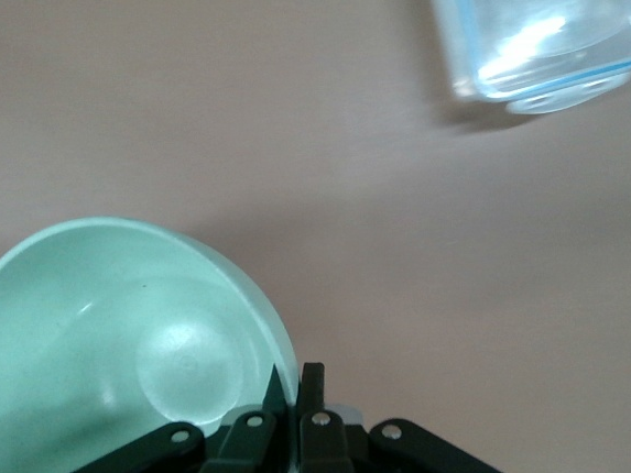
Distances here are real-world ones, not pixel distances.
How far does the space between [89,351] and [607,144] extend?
0.409 meters

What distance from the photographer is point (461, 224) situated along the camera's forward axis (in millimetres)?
374

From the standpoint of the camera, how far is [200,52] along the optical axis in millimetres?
360

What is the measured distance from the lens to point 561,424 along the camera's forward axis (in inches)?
15.72

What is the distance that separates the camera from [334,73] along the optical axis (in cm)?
35.7

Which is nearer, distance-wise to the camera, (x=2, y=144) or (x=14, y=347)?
(x=14, y=347)

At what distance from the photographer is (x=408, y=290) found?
38.6 cm

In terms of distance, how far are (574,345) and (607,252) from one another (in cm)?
9.1

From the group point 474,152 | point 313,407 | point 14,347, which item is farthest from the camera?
point 474,152

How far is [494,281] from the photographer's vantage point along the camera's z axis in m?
0.380

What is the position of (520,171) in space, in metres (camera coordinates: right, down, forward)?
(0.178, -0.057, 0.363)

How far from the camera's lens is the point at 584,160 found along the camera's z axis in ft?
1.178

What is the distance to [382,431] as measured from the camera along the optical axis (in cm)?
11.0

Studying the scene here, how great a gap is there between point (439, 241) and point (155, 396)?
0.266 m

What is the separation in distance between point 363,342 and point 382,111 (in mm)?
209

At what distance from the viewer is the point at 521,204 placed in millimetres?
368

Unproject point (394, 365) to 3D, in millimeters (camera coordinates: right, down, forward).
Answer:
(74, 121, 398)

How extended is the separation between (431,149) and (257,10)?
18.7cm

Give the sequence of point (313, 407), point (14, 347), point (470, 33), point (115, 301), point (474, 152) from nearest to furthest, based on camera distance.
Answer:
point (313, 407) < point (14, 347) < point (115, 301) < point (470, 33) < point (474, 152)

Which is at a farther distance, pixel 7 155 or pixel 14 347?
pixel 7 155

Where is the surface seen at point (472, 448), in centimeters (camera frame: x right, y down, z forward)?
(15.2, 20.5, 40.8)

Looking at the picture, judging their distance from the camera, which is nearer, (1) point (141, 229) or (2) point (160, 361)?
(1) point (141, 229)

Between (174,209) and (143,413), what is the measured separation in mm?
219
